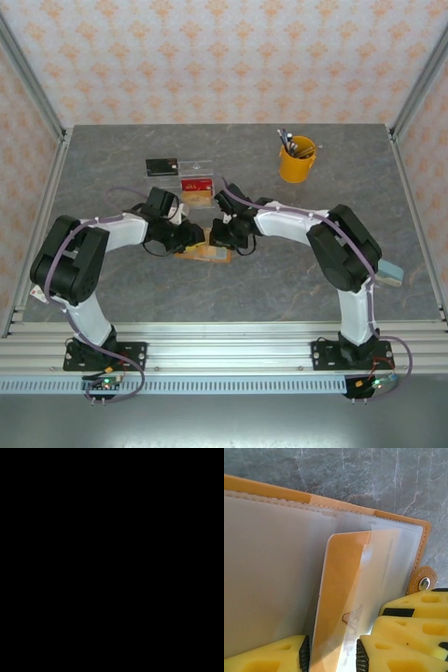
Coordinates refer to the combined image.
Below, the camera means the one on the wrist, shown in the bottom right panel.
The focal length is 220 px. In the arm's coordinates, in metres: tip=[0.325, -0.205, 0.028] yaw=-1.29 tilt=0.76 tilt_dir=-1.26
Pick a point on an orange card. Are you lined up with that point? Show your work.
Orange card: pixel (338, 596)
Spot straight below the gripper: (326, 640)
Gap right in the image ≈ 0.007 m
Gap up in the image ≈ 0.019 m
Image right, in the arm's axes = (cos(yaw), sin(yaw)) = (cos(-1.29), sin(-1.29)) = (0.277, -0.961)
Image up, in the arm's axes = (-sin(yaw), cos(yaw)) = (0.961, 0.277)
Move = gap right × image right + gap up × image up = 0.007 × (0.277, -0.961) + 0.019 × (0.961, 0.277) = (0.020, -0.001) m
Target = tip + move = (0.325, -0.205) + (0.020, -0.001) = (0.345, -0.206) m
Length of the move = √(0.020² + (-0.001)²) = 0.02002 m
Lined up (within 0.02 m)? 0.02002 ≥ 0.02, so no
